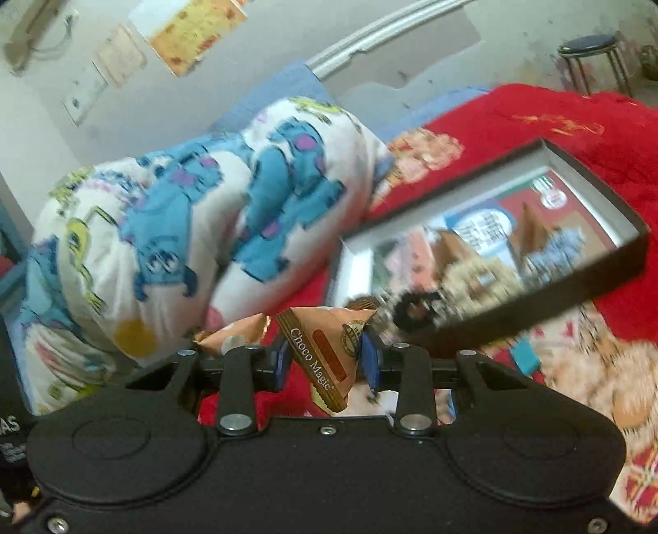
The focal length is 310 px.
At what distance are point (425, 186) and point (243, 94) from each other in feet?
3.004

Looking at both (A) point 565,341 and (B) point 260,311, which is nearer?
(A) point 565,341

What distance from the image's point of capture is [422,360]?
85 millimetres

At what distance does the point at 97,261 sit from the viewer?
0.397 metres

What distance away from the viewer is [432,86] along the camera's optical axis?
1.025 metres

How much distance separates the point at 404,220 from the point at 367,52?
93.6 centimetres

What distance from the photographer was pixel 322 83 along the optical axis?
40.58 inches

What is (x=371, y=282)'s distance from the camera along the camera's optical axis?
1.195ft

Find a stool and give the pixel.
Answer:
(591,53)

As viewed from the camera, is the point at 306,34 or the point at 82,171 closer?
the point at 82,171

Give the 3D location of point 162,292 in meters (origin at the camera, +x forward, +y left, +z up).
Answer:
(0.424, 0.256, -0.052)

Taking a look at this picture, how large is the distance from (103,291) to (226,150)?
37.5cm

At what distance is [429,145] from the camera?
584mm

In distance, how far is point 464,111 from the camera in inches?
23.83

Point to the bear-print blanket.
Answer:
(609, 382)

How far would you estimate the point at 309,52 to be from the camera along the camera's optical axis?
0.968 metres

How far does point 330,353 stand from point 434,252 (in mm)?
241

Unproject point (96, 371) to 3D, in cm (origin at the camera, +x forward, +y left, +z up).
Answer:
(49.8, 50.7, -24.7)

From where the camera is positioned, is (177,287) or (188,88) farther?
(188,88)
